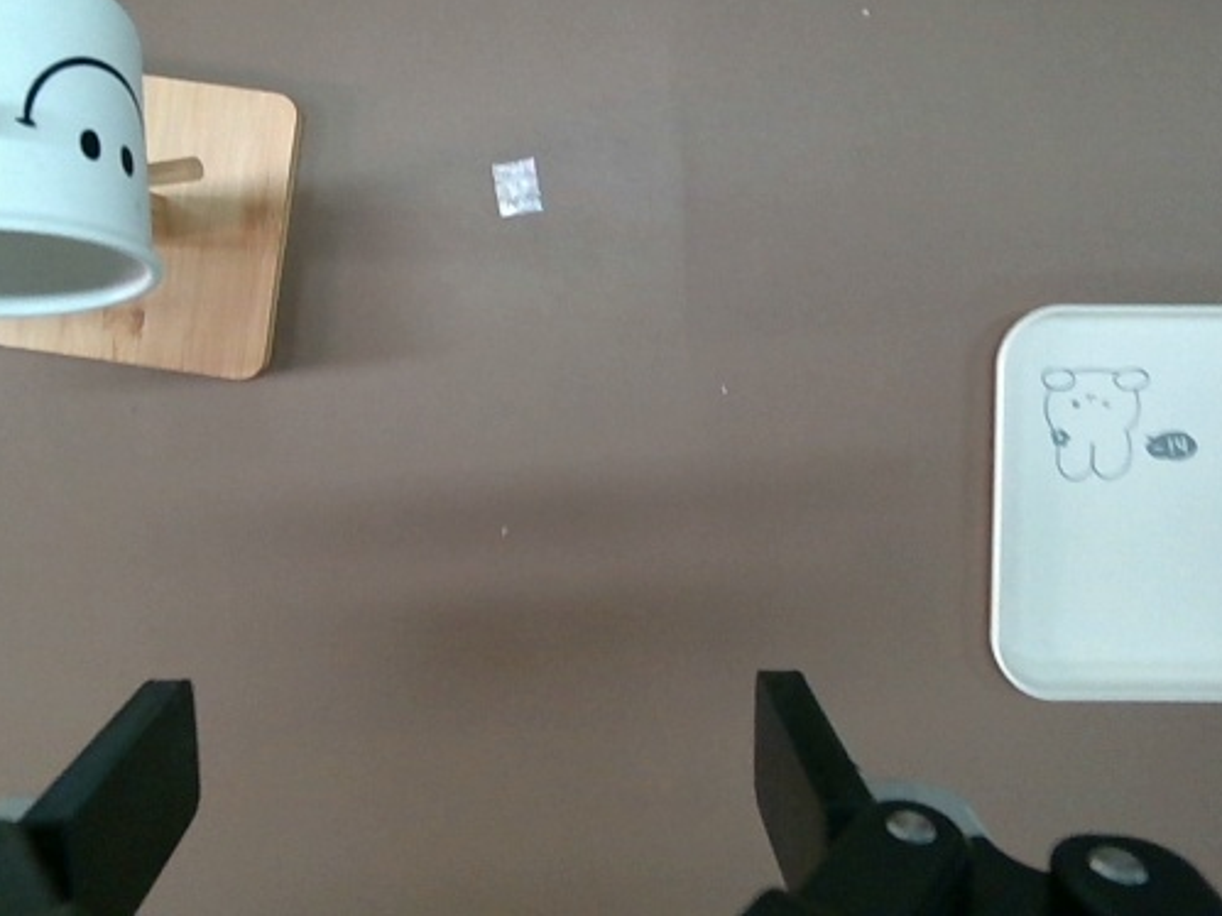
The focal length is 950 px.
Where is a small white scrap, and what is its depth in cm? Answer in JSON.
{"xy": [515, 175], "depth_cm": 53.5}
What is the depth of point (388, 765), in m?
0.544
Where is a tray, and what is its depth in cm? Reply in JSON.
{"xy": [1157, 427], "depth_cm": 53.0}
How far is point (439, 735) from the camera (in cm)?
54.3
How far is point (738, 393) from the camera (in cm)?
53.5
